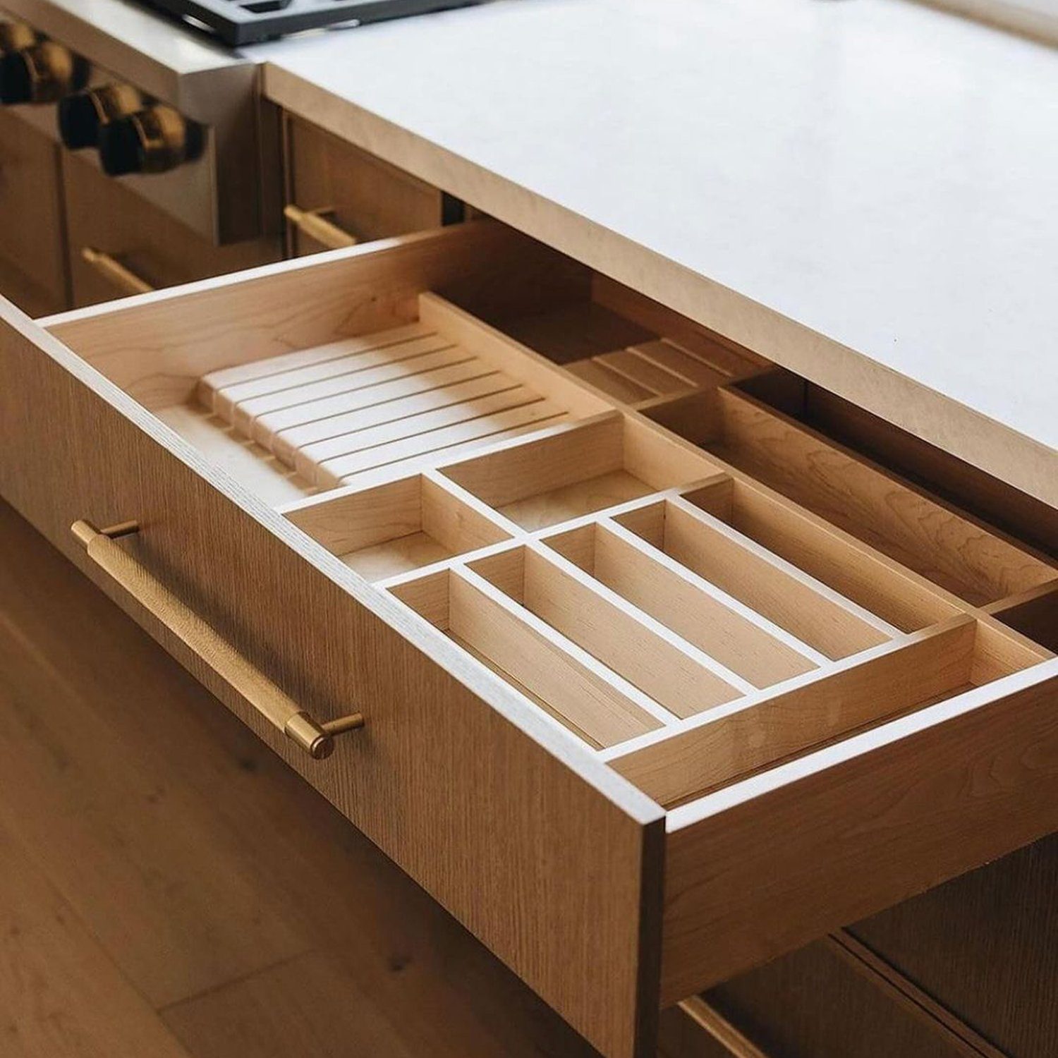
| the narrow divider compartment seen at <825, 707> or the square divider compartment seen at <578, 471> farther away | the square divider compartment |
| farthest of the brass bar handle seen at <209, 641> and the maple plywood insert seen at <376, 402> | the maple plywood insert |
